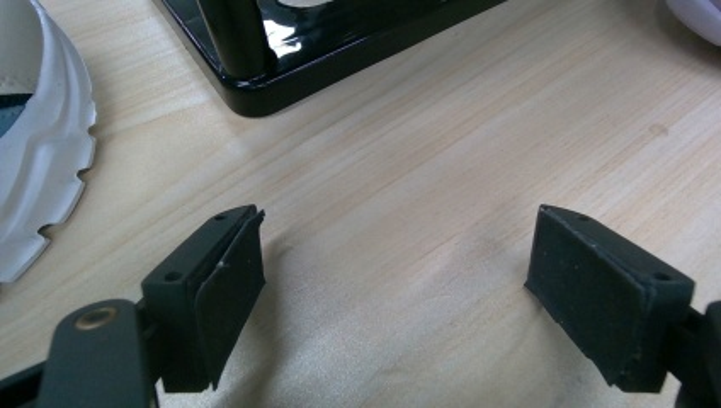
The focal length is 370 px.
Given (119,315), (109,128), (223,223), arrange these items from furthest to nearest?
(109,128) → (223,223) → (119,315)

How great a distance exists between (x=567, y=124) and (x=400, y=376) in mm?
104

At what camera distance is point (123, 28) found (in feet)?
0.515

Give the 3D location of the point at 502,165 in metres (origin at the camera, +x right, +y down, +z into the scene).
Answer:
(0.047, -0.013, 0.123)

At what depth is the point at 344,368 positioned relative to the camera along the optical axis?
0.093 metres

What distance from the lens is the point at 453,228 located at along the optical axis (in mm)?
112

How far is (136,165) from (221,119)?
0.032 metres

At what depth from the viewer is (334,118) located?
0.133 metres

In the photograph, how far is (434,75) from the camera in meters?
0.144

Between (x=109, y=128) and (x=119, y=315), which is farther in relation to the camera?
(x=109, y=128)

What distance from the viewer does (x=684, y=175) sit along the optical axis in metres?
0.121

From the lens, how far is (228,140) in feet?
0.420

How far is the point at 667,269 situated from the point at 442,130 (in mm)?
82

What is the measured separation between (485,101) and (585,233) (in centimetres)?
7.7

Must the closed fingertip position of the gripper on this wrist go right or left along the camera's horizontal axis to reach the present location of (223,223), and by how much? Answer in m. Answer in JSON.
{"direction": "left", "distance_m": 0.039}

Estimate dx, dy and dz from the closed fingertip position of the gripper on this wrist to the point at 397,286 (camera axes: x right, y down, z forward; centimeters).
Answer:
(0.0, 1.6, -1.0)

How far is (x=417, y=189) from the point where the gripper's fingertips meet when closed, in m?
0.016

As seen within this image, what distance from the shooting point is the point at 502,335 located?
9.7cm

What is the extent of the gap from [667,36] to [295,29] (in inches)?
6.14

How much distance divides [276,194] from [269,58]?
4.7 centimetres

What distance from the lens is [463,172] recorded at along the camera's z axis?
4.81 inches

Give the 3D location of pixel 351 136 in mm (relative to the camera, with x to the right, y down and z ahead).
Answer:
(-4, -24, 129)

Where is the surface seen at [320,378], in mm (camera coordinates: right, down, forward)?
(-10, 44, 92)

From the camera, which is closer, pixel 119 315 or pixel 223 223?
pixel 119 315

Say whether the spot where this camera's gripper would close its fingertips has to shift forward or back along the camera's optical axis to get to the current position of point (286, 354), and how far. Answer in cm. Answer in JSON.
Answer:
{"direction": "back", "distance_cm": 1.9}

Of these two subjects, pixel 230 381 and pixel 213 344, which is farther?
pixel 230 381

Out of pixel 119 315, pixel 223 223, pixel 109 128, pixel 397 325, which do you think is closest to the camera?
pixel 119 315
